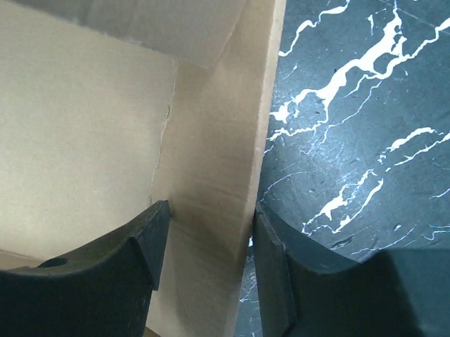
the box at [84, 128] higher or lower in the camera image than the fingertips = higher
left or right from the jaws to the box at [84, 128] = left
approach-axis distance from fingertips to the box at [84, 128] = 0.069 metres
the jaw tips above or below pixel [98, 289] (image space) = above
